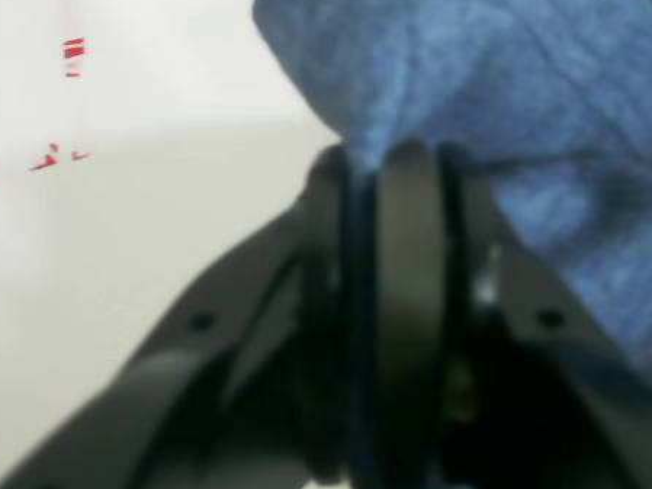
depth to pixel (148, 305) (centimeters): 26.1
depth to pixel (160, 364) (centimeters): 8.1
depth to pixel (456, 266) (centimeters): 9.4
